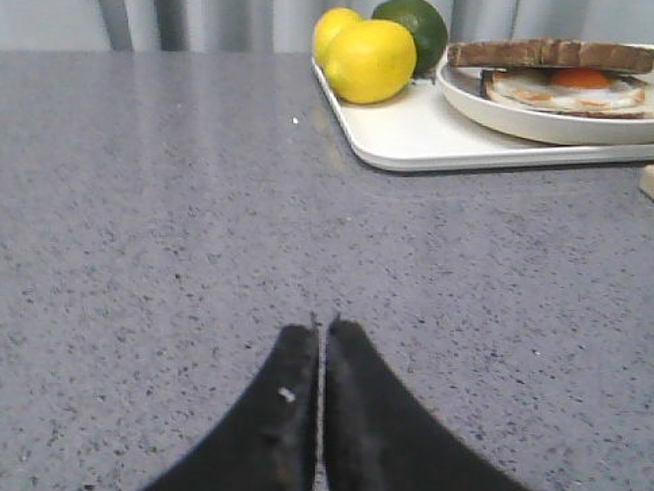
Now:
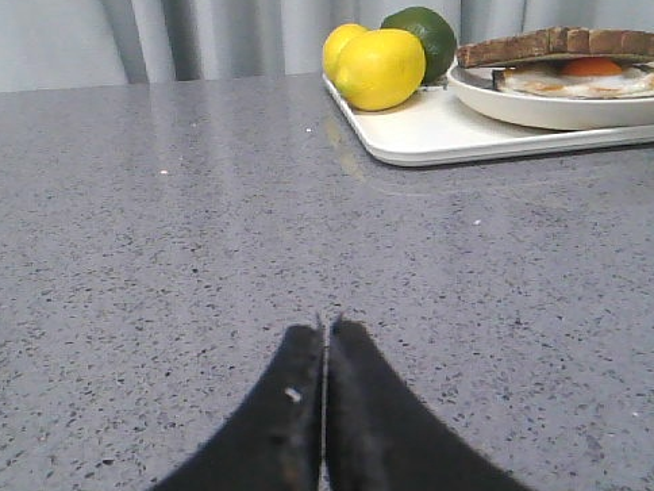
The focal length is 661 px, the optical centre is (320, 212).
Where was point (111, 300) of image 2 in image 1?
[93, 305]
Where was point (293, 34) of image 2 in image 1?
[284, 11]
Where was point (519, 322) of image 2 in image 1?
[495, 354]
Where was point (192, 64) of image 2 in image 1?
[178, 32]
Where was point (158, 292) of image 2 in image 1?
[140, 299]
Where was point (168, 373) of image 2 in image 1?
[149, 392]
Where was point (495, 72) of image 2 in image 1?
[484, 72]
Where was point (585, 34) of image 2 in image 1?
[576, 46]
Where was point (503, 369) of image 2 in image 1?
[477, 405]
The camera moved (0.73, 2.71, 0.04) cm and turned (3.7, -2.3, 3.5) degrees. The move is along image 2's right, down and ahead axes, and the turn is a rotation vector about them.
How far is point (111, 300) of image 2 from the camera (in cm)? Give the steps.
Match in image 1: (93, 305)
Lens distortion: small
Without the rotation = (93, 305) rotated by (-3.7, 2.3, -3.5) degrees = (127, 360)
Parallax in y = 360 - 300 = 60 px
Pixels from centre = 360 - 212 = 148 px
Depth = (focal length · move down - pixels from centre · move ahead) / parallax = (661 · 2.71 - 148 · 0.04) / 60 = (1791.31 - 5.92) / 60 = 1785.39 / 60 = 29.8 cm
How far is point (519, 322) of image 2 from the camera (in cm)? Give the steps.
Match in image 1: (495, 354)
Lens distortion: small
Without the rotation = (495, 354) rotated by (-3.7, 2.3, -3.5) degrees = (537, 389)
Parallax in y = 389 - 322 = 67 px
Pixels from centre = 389 - 212 = 177 px
Depth = (focal length · move down - pixels from centre · move ahead) / parallax = (661 · 2.71 - 177 · 0.04) / 67 = (1791.31 - 7.08) / 67 = 1784.23 / 67 = 26.6 cm
